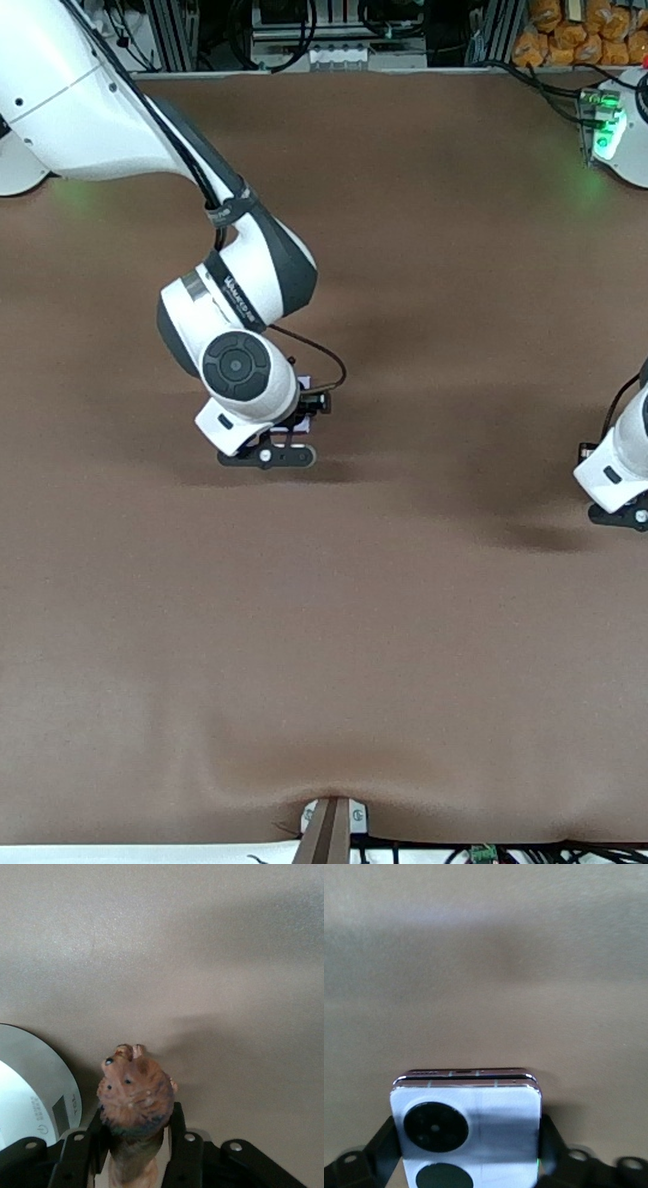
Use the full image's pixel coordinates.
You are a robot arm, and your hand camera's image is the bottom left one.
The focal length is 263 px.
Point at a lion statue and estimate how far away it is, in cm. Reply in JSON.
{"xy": [136, 1097], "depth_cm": 10.7}
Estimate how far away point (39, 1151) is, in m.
0.107
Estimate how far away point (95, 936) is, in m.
0.154
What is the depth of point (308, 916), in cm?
13.1
